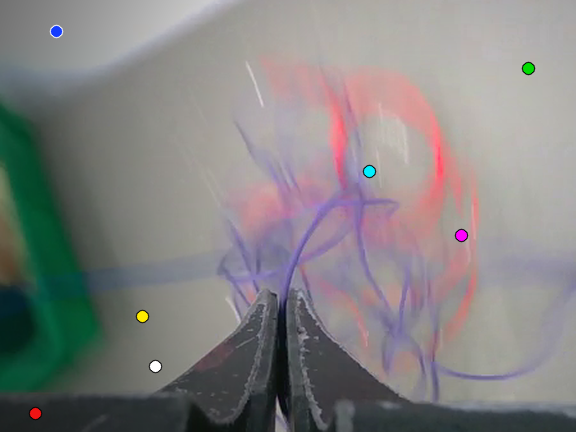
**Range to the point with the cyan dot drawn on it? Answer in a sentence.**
The point with the cyan dot drawn on it lies at roughly 37.2 cm from the camera.

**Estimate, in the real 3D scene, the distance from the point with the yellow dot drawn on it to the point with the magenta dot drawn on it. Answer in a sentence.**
The 3D distance between the point with the yellow dot drawn on it and the point with the magenta dot drawn on it comes to 30.4 cm.

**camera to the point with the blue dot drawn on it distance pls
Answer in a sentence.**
The estimated depth of the point with the blue dot drawn on it from the camera is 55.8 cm.

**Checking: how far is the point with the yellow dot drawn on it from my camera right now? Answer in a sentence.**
From the viewpoint of this photo, the point with the yellow dot drawn on it is 47.4 cm away.

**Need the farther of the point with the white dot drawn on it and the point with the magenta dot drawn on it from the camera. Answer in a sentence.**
In this photo, of the point with the white dot drawn on it and the point with the magenta dot drawn on it, the more distant one is the point with the white dot drawn on it.

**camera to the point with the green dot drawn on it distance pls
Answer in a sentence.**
The point with the green dot drawn on it appears at a camera distance of 32.3 cm.

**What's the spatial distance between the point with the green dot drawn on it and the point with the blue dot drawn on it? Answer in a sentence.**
A string stretched from the point with the green dot drawn on it to the point with the blue dot drawn on it would measure 48.4 cm.

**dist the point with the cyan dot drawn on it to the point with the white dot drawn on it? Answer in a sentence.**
Going straight from the point with the cyan dot drawn on it to the point with the white dot drawn on it covers 25.9 cm.

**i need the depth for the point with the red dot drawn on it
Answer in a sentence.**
From the viewpoint of this photo, the point with the red dot drawn on it is 3.3 cm away.

